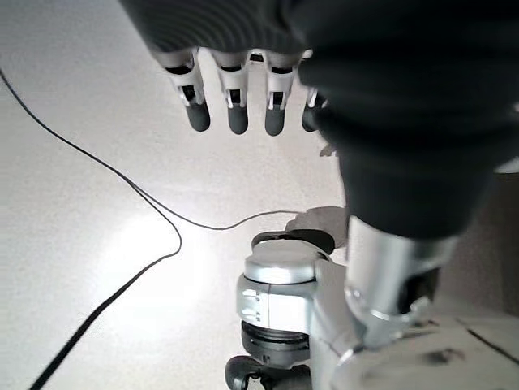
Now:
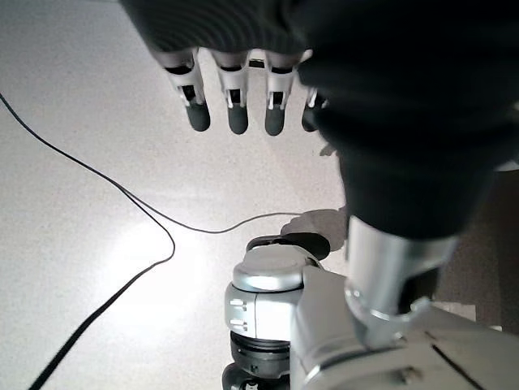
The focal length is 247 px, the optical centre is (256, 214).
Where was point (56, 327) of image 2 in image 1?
[61, 316]
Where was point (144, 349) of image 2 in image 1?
[149, 340]
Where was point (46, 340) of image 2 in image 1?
[52, 328]
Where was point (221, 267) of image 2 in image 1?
[227, 262]
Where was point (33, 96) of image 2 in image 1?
[41, 85]
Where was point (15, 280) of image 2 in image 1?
[20, 269]
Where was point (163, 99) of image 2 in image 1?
[171, 92]
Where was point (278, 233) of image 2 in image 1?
[283, 229]
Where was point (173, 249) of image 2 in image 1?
[179, 243]
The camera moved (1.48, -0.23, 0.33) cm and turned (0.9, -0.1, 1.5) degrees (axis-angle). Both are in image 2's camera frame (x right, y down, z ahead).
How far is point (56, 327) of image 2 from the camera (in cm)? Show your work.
Same point in image 1: (61, 316)
Lens distortion: small
Without the rotation = (61, 316) rotated by (-0.9, 0.1, -1.5) degrees = (63, 326)
Parallax in x = 63 − 56 = 7 px, too small to triangulate
Depth by eye ≈ 57.7 cm
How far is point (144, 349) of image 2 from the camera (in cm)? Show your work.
Same point in image 1: (149, 340)
Lens distortion: small
Without the rotation = (149, 340) rotated by (-0.9, 0.1, -1.5) degrees = (152, 348)
Parallax in x = 152 − 144 = 8 px, too small to triangulate
Depth by eye ≈ 55.4 cm
